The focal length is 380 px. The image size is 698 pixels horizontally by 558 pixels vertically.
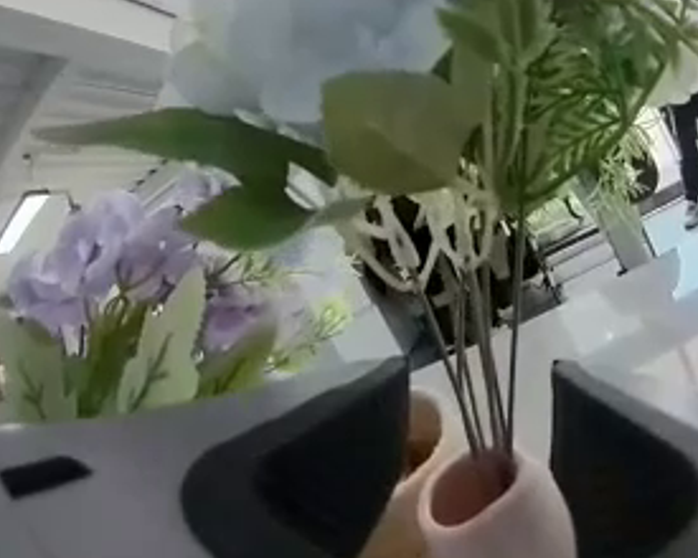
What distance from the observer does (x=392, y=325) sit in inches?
126.48

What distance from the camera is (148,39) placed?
1828 mm

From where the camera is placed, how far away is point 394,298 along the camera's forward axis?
321.2 centimetres

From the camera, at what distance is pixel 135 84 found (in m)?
2.496

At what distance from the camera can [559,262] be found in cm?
223.5

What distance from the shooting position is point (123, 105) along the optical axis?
266.4 cm

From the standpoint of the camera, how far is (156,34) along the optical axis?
1.880 meters
